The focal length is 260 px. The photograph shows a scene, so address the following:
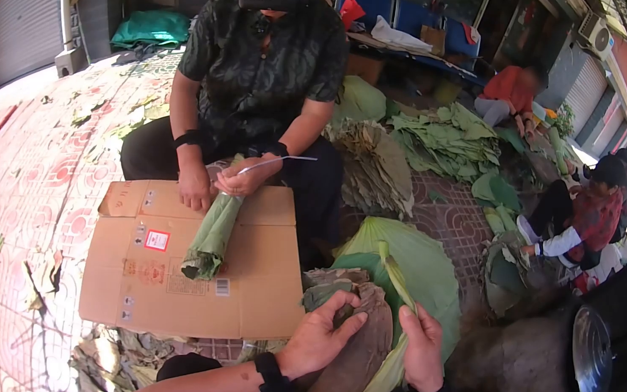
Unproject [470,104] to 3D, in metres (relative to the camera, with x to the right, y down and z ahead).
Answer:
(1.203, -0.709, 1.651)

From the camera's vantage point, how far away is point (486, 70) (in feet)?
5.160

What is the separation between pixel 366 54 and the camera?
60.17 inches

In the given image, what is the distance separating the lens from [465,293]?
2.760 feet

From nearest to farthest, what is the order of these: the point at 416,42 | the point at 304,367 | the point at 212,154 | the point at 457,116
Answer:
1. the point at 304,367
2. the point at 212,154
3. the point at 457,116
4. the point at 416,42

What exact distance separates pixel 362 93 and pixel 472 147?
2.306 feet

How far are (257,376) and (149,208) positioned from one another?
49.6 cm

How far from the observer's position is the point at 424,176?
4.077 feet

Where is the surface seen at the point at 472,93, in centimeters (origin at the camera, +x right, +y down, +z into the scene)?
(124.7, -81.9, 166.5)

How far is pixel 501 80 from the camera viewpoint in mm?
1251

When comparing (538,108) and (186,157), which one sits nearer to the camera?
(186,157)

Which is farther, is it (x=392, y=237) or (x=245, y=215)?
(x=392, y=237)

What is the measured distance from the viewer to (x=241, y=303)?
47.4 centimetres

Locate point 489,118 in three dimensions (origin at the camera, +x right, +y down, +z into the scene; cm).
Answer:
(107.9, -48.1, 128.3)

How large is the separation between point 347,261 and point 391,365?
0.616 feet

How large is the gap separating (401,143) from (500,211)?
66.0 cm

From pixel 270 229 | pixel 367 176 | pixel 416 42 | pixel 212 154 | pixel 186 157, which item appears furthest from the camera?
pixel 416 42

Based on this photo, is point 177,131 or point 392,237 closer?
point 177,131

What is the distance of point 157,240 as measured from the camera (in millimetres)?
504

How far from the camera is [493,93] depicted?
4.320 ft

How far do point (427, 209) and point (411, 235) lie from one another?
402 mm

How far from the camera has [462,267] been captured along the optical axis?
0.922m

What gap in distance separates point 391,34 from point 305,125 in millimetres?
1430
